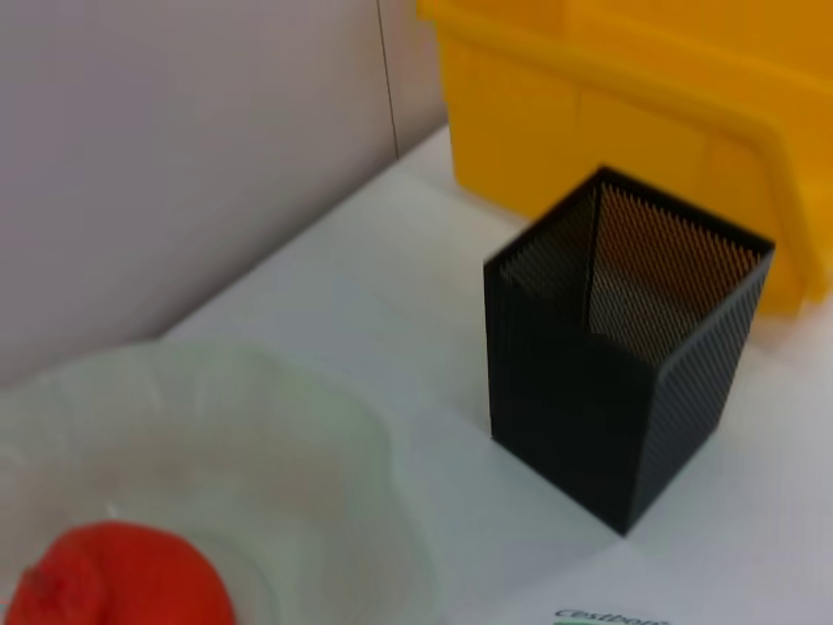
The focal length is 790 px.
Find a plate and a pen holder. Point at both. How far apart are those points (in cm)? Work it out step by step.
Plate: at (234, 430), depth ≈ 34.0 cm
Pen holder: at (618, 353), depth ≈ 25.0 cm
Gap across the image ≈ 14.5 cm
Depth gap = 34.0 - 25.0 = 9.0 cm
Straight-line distance = √(gap across the image² + depth gap²) = √(14.5² + 9.0²) = 17.1 cm
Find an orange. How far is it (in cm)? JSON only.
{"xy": [117, 578], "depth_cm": 27.0}
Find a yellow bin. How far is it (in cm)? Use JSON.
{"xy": [625, 117], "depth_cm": 34.5}
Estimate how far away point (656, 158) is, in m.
0.349
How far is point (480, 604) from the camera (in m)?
0.308
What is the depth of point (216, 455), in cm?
34.7
